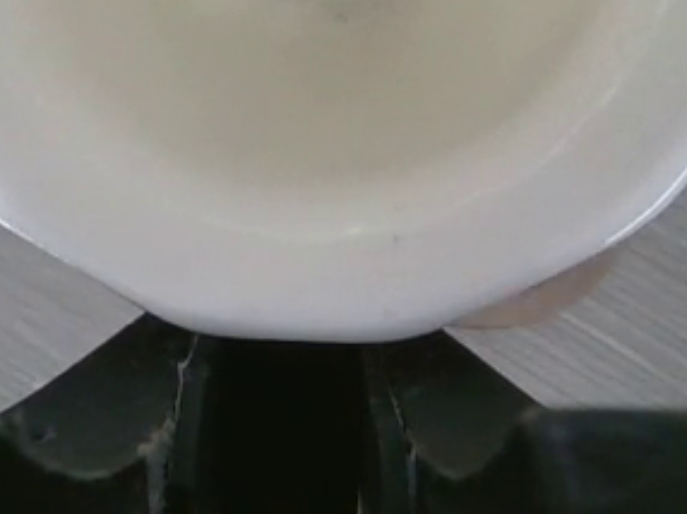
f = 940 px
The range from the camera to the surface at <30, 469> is 1.6 in.
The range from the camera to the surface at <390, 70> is 4.1 in.
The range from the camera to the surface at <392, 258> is 3.6 in.
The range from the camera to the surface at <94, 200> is 3.3 in.
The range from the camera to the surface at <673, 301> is 11.1 in.
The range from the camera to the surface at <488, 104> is 3.8 in.
